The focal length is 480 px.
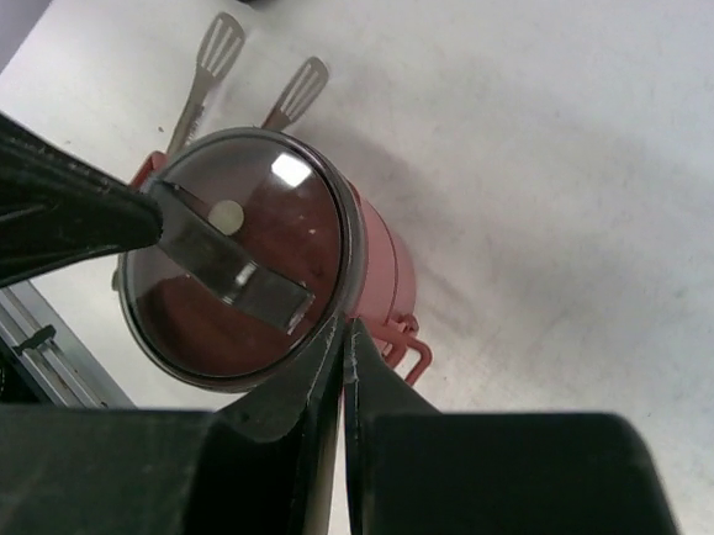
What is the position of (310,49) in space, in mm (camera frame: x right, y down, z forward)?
(-43, -201, 448)

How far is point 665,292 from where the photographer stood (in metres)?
0.321

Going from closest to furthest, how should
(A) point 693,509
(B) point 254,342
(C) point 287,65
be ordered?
(B) point 254,342
(A) point 693,509
(C) point 287,65

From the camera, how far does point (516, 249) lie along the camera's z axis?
1.171ft

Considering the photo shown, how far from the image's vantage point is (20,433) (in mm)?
32

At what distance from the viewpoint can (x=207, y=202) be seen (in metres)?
0.278

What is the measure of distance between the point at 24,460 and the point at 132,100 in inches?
21.67

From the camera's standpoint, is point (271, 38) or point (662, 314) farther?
point (271, 38)

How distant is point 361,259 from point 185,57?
374mm

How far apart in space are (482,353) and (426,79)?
0.753ft

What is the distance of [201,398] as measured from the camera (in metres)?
0.414

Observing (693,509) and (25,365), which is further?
(25,365)

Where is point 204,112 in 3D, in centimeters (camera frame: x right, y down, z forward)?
(-14.8, -15.0, 47.2)

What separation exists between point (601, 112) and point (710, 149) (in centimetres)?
7.7

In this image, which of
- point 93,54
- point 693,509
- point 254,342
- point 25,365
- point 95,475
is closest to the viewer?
point 95,475

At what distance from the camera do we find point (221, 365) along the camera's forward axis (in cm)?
25.0

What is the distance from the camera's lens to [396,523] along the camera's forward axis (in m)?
0.029

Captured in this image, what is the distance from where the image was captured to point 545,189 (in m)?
0.359

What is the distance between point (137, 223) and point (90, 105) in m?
0.438

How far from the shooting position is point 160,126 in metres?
0.485

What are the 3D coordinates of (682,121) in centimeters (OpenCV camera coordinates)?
(23.1, -10.4, 33.8)

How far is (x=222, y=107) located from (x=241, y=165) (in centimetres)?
23.2

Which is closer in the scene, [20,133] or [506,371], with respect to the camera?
[20,133]
